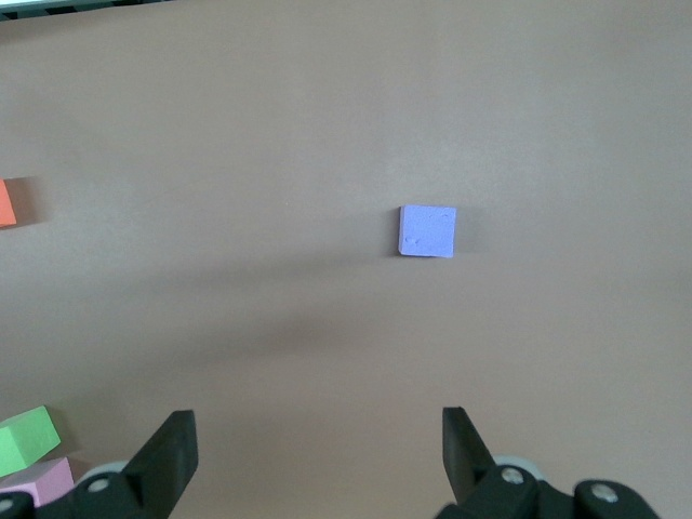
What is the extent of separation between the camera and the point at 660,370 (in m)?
0.554

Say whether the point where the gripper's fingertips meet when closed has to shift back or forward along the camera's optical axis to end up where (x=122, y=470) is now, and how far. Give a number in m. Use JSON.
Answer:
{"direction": "back", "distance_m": 0.051}

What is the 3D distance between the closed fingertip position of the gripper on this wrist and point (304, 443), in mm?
470

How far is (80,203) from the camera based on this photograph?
566 millimetres

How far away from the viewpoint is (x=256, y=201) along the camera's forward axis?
0.555 metres

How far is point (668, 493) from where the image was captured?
0.571 metres

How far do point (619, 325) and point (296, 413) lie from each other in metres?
0.451

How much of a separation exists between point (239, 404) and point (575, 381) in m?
0.463

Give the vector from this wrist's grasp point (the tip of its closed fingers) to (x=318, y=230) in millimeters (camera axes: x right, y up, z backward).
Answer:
(-29, 100, -392)

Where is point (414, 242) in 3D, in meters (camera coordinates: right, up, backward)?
(0.077, 0.022, -0.491)

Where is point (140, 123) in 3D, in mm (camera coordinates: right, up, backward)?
(-277, 183, -552)

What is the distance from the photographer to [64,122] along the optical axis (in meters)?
0.556

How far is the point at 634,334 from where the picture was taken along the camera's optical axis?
1.809ft

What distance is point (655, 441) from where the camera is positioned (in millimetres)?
565

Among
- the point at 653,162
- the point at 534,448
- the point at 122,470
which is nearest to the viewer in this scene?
the point at 122,470

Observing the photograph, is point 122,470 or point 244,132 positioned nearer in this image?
point 122,470

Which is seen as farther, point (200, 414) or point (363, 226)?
point (200, 414)

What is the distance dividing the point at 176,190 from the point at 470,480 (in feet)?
1.767

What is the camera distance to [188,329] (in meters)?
0.577

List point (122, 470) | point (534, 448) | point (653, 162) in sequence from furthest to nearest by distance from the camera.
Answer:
point (534, 448) → point (653, 162) → point (122, 470)

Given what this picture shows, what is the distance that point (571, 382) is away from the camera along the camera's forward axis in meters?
0.562

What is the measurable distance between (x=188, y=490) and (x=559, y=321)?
1.883 ft

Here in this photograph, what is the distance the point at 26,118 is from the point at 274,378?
0.485 meters

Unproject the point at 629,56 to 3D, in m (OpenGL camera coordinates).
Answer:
(0.350, 0.255, -0.517)

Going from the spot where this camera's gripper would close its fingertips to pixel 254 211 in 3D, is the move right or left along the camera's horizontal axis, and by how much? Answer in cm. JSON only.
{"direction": "left", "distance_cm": 11.4}

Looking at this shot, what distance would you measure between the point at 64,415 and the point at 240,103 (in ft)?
1.677

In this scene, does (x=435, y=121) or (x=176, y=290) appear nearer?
(x=435, y=121)
